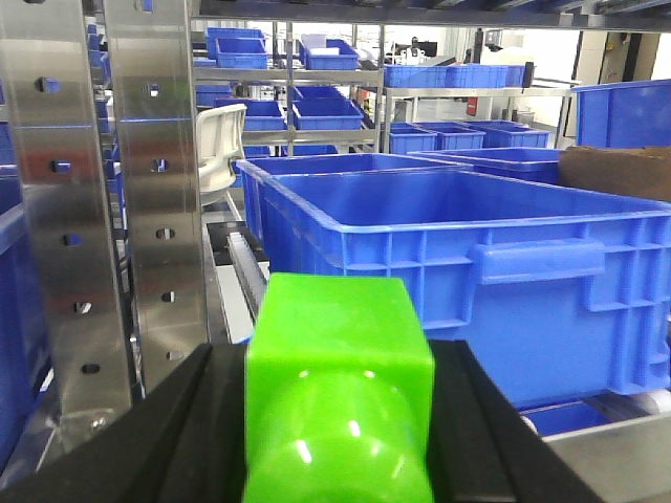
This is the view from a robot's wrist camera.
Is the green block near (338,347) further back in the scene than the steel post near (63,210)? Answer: no
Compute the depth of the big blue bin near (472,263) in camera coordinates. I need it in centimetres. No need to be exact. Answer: 38
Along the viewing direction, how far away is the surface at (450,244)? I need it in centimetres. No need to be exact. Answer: 38
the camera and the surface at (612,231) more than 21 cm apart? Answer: yes
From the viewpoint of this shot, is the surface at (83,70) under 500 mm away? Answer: yes
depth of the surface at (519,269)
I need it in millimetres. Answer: 377
